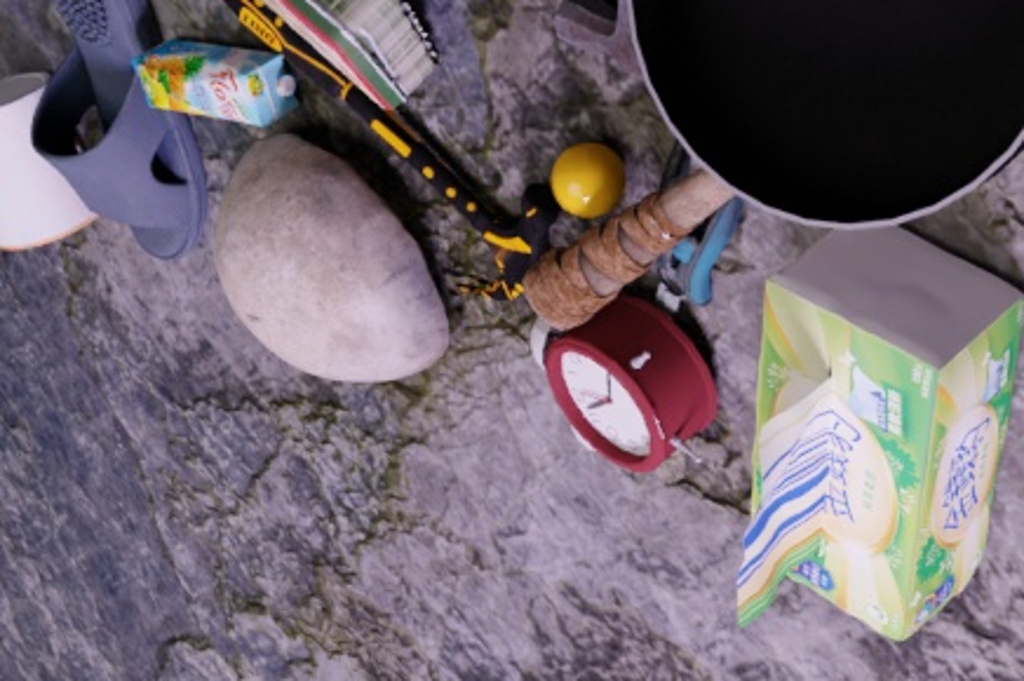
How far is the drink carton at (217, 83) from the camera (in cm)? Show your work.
Endpoints: (136, 65), (297, 96)
Actual span ≈ 10.3 cm
Apparent span = sqrt((297 - 136)^2 + (96 - 65)^2) = 164 px
Focal length ≈ 2160 px
Depth = focal length * actual span / apparent span = 2160 * 10.3 / 164 = 135.7 cm
